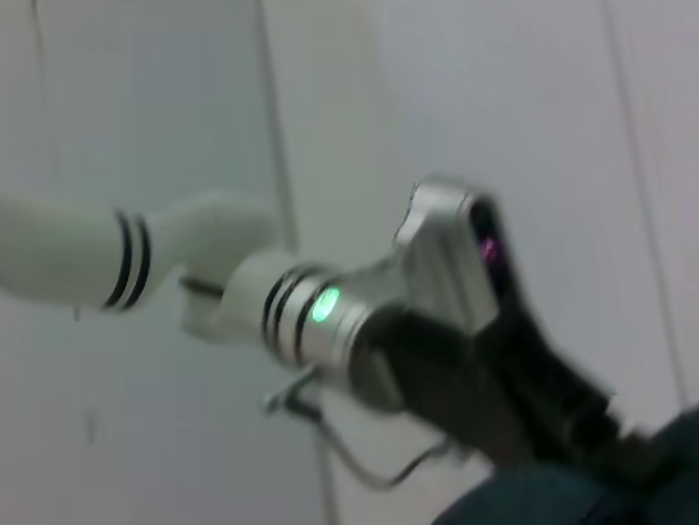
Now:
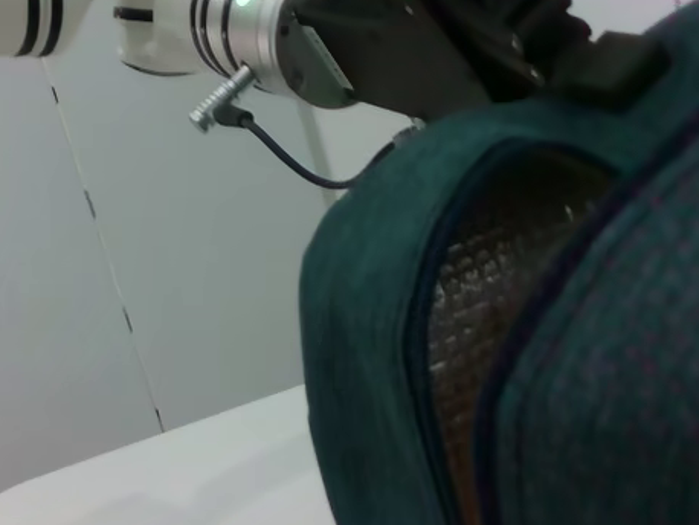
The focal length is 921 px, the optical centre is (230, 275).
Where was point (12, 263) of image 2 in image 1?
[1, 474]
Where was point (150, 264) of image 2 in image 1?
[136, 495]
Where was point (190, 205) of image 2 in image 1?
[184, 441]
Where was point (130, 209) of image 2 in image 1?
[126, 437]
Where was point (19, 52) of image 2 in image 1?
[104, 305]
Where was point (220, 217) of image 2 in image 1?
[211, 458]
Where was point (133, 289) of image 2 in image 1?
[115, 518]
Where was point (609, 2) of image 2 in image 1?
[601, 328]
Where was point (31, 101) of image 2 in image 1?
[52, 322]
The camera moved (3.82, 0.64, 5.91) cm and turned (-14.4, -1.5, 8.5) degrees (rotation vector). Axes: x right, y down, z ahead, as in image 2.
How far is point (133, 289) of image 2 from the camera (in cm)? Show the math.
Match in image 1: (115, 518)
Lens distortion: small
With the camera's turn undone = (115, 518) rotated by (14.4, 1.5, -8.5) degrees = (162, 294)
Disparity in x = 162 - 133 = 29 px
Pixels from centre = 162 - 230 = -68 px
Depth = (focal length * move right - pixels from centre * move ahead) / disparity = (921 * 3.82 - (-68) * 5.91) / 29 = (3518.22 - (-401.88)) / 29 = 3920.1 / 29 = 135.2 cm
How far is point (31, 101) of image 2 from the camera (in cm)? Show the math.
Match in image 1: (52, 322)
Lens distortion: small
With the camera's turn undone = (52, 322) rotated by (14.4, 1.5, -8.5) degrees = (66, 114)
Disparity in x = 66 - 31 = 35 px
Pixels from centre = 66 - 230 = -164 px
Depth = (focal length * move right - pixels from centre * move ahead) / disparity = (921 * 3.82 - (-164) * 5.91) / 35 = (3518.22 - (-969.24)) / 35 = 4487.46 / 35 = 128.2 cm
